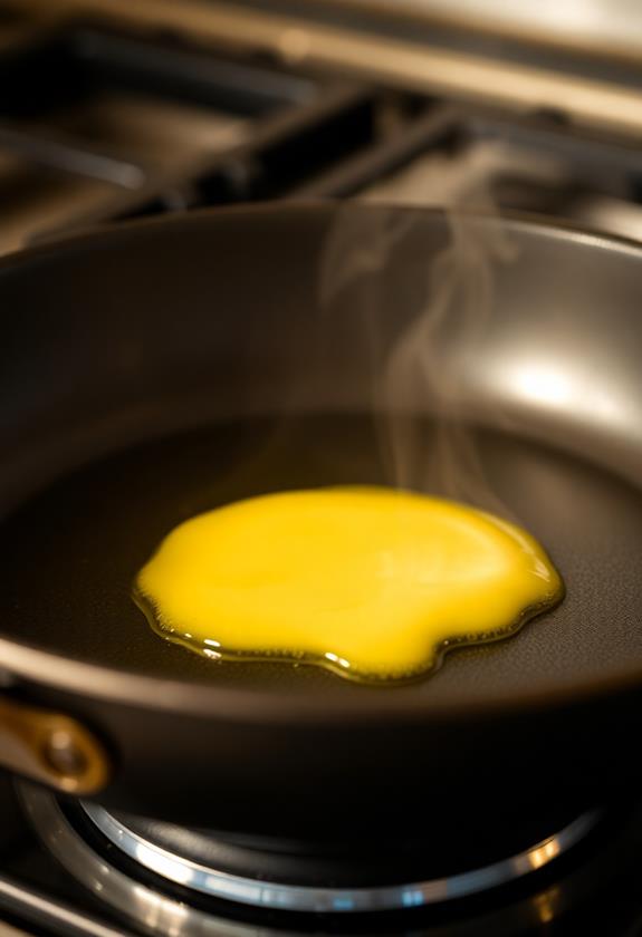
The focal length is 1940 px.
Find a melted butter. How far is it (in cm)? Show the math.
Pixel: (344, 581)
Endpoints: (136, 581), (558, 578)
Span in pixels = √((558 − 136)² + (581 − 578)²) = 422 px
Real span ≈ 11.5 cm
Depth = focal length × real span ÷ span in pixels = 1940 × 11.5 ÷ 422 = 52.9 cm
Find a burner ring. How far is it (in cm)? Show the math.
Pixel: (262, 888)
Endpoints: (57, 857), (580, 839)
Span in pixels = √((580 − 57)² + (857 − 839)²) = 523 px
Real span ≈ 12.4 cm
Depth = focal length × real span ÷ span in pixels = 1940 × 12.4 ÷ 523 = 46.0 cm
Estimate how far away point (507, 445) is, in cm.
59.5
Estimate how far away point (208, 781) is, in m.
0.401
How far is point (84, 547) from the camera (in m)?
0.550
